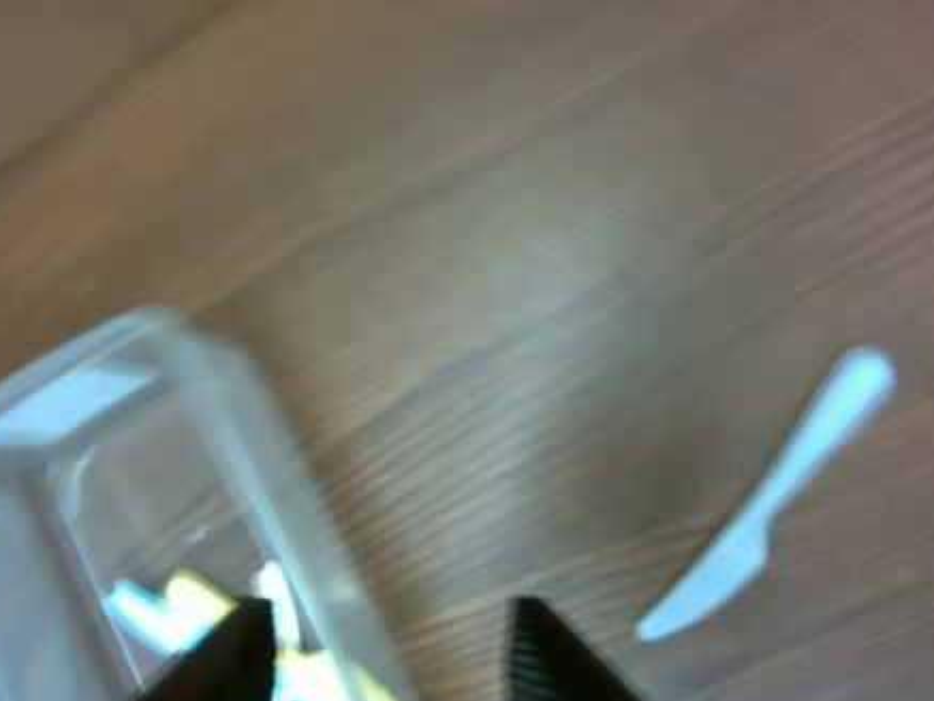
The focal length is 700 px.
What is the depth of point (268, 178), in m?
0.41
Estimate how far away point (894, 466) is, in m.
0.32
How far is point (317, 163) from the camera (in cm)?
40.1
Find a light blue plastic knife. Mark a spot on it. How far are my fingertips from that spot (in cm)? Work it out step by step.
Where the fingertips would meet: pixel (377, 636), depth ≈ 9.5 cm
Light blue plastic knife: pixel (761, 503), depth ≈ 33.6 cm
Forward = object depth - fingertip depth = 33.6 - 9.5 = 24.1 cm
Right of the fingertips ≈ 18.7 cm
Down from the fingertips ≈ 2.4 cm
Straight-line distance = sqrt(forward^2 + right^2 + down^2) = sqrt(24.1^2 + 18.7^2 + 2.4^2) = 30.6 cm
